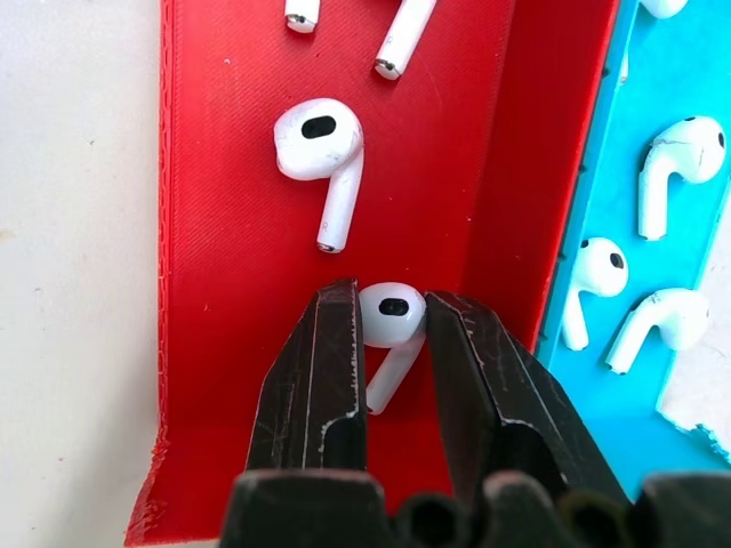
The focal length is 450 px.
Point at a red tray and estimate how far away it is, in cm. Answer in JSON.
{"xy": [458, 214], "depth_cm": 10.7}
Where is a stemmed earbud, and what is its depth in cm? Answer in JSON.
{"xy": [392, 307], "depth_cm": 9.3}
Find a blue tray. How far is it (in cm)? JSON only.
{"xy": [679, 80], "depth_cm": 11.2}
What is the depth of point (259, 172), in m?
0.094
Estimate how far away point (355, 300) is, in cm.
8.8
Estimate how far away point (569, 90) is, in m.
0.081
